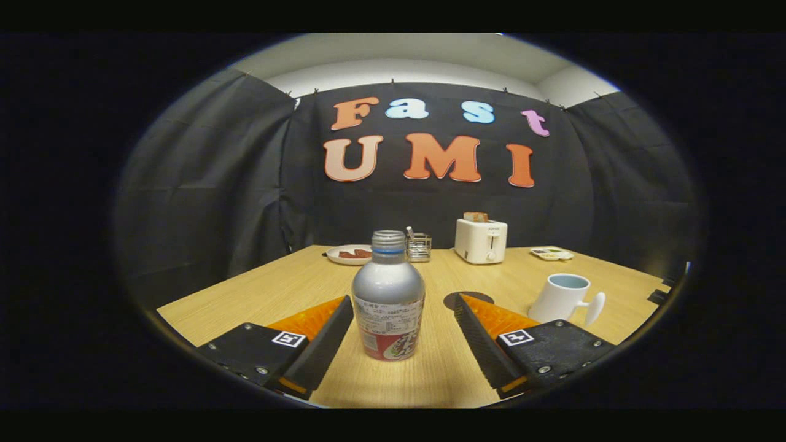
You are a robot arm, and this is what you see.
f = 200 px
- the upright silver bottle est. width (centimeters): 7.0
